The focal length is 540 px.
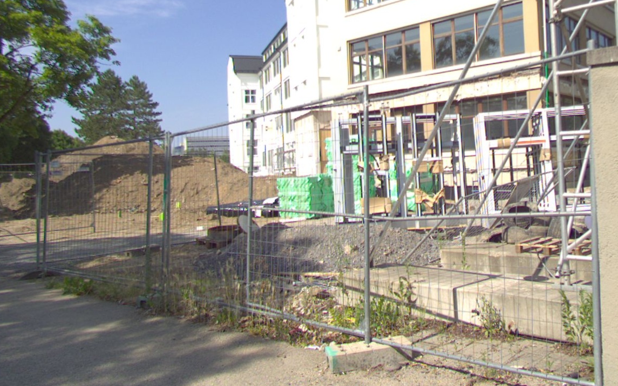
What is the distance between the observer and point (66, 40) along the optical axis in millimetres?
24079

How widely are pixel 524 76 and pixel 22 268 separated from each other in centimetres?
2049

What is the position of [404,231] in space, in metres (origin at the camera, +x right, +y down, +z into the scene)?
(1.66, 0.64, 9.16)

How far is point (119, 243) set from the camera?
48.6 ft

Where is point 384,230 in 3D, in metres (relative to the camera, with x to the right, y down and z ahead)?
(1.29, 0.61, 8.99)

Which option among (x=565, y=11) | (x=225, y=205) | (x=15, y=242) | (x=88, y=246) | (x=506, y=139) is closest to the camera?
(x=565, y=11)

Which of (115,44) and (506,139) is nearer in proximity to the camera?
(506,139)

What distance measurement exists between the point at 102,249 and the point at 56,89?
12242mm

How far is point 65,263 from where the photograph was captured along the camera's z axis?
38.0 ft

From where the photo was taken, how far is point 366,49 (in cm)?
3038

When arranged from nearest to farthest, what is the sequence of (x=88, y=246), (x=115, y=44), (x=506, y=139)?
1. (x=506, y=139)
2. (x=88, y=246)
3. (x=115, y=44)

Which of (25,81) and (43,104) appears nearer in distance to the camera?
(43,104)

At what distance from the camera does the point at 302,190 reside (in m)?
17.5

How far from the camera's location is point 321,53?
4376cm

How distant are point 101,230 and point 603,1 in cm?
1649

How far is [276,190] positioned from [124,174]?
8220mm

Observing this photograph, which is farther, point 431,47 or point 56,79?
point 431,47

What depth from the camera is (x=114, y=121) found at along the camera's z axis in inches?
3260

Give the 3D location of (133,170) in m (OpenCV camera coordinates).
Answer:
(-7.70, -1.04, 25.40)

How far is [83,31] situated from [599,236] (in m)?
24.9

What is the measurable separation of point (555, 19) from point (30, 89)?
90.5ft

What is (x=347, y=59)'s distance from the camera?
3120 cm

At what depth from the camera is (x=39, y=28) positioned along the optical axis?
2343cm
